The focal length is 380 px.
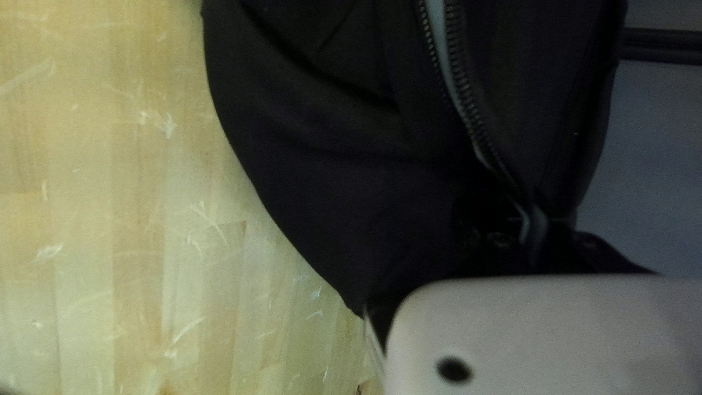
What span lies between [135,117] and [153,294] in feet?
0.384

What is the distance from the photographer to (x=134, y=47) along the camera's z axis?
0.656 ft

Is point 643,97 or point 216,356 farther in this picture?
point 643,97

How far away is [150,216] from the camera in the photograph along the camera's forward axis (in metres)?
0.235

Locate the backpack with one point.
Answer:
(329, 168)

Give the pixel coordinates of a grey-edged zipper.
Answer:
(468,109)

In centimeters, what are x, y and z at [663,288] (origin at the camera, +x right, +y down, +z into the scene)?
(7.1, 2.1, 8.5)

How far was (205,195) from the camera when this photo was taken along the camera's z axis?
0.254 meters

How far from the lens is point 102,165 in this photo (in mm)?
209

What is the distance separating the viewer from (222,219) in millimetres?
268

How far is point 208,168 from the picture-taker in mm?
249

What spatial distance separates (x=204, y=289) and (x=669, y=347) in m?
0.267

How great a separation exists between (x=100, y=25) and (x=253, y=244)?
169mm

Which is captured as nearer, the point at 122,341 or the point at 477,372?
the point at 477,372

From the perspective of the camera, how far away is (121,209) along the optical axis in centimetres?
22.2

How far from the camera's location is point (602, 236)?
57.7cm

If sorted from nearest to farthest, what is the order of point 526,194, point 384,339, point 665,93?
point 384,339
point 526,194
point 665,93

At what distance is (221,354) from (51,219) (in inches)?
6.58

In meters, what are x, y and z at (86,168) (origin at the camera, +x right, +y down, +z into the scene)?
(-0.137, -0.012, 0.204)
